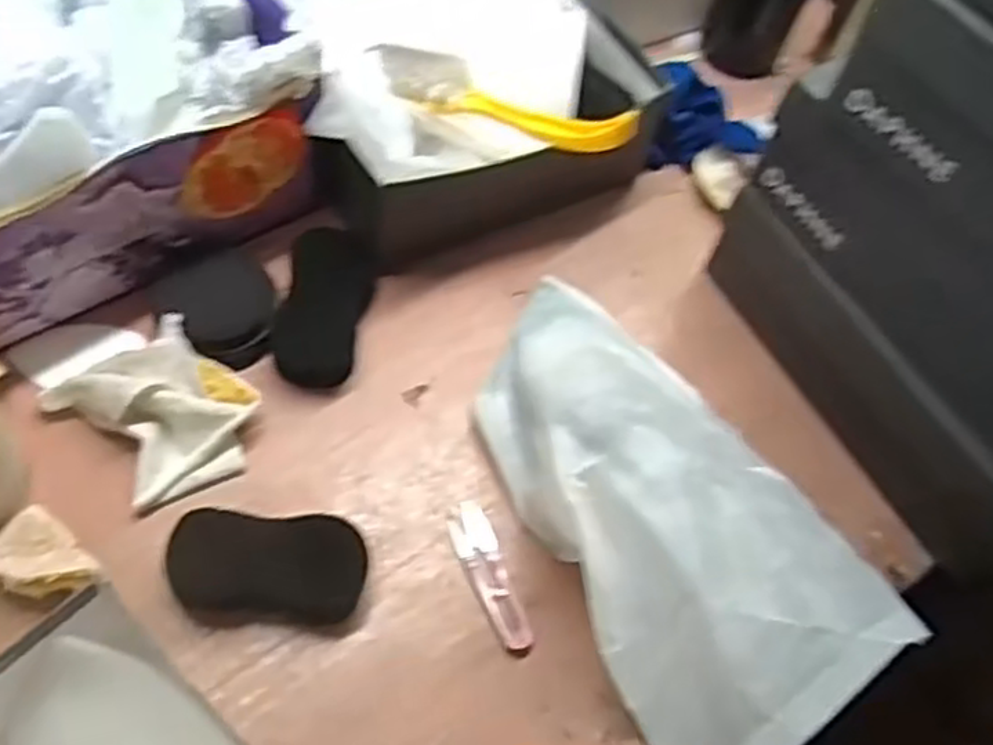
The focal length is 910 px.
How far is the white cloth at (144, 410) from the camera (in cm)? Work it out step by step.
Opposite edges: (109, 352), (221, 482)
Physical size parallel to the image plane ≈ 11.8 cm
Size in the image = sqrt((221 - 109)^2 + (482 - 352)^2) = 172 px
Depth = focal length * physical size / size in the image = 910 * 11.8 / 172 = 62.4 cm
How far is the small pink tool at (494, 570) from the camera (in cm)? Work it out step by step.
Opposite edges: (462, 502), (520, 657)
Physical size parallel to the image plane ≈ 10.8 cm
Size in the image = sqrt((520 - 462)^2 + (657 - 502)^2) = 165 px
Depth = focal length * physical size / size in the image = 910 * 10.8 / 165 = 59.6 cm
